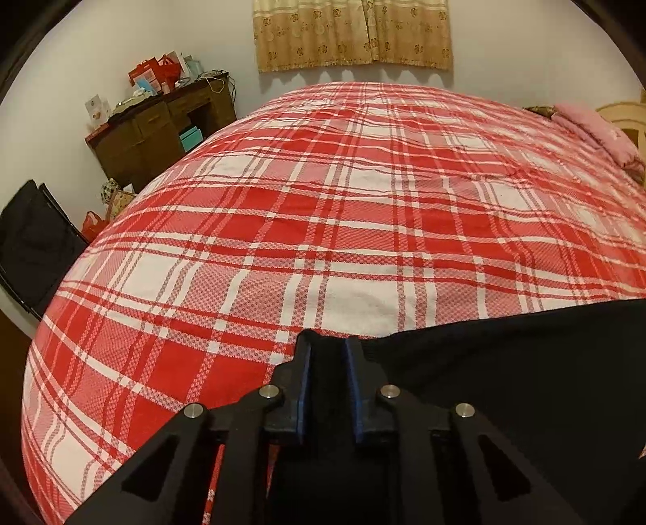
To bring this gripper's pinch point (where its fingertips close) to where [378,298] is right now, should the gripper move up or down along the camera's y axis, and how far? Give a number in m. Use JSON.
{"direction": "up", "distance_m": 0.023}

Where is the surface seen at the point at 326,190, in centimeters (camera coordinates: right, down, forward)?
(0.1, -7.9, 21.6)

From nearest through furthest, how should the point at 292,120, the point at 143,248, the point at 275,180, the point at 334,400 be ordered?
the point at 334,400
the point at 143,248
the point at 275,180
the point at 292,120

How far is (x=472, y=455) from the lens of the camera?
4.7 cm

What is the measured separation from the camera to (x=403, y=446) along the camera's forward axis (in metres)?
0.05

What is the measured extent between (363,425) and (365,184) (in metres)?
0.21

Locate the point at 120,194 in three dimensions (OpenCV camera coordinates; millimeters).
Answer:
(-1326, -543, 1134)

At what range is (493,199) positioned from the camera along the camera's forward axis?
0.20m

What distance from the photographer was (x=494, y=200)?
0.20 metres

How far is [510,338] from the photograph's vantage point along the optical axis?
4.53 inches

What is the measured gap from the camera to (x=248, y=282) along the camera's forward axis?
149 mm

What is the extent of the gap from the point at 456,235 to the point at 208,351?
0.19m

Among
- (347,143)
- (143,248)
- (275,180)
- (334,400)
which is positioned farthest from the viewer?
(347,143)

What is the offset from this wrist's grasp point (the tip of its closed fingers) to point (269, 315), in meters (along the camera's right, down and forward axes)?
(-0.030, -0.014, 0.003)

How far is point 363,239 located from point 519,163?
328mm

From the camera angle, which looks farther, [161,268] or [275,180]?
[275,180]

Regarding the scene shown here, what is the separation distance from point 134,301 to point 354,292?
154mm

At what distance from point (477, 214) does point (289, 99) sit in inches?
27.65

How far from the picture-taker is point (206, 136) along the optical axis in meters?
1.67

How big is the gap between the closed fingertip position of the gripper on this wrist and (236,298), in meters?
0.06

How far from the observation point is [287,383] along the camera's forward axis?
8.3 centimetres

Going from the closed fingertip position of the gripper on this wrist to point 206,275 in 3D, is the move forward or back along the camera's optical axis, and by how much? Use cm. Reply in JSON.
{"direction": "forward", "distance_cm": 2.3}

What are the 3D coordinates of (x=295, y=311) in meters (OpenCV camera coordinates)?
(-0.016, 0.018, 0.136)

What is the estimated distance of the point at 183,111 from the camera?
4.117ft

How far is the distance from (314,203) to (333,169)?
0.225 feet

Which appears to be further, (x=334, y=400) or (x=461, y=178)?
(x=461, y=178)

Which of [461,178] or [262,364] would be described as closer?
[262,364]
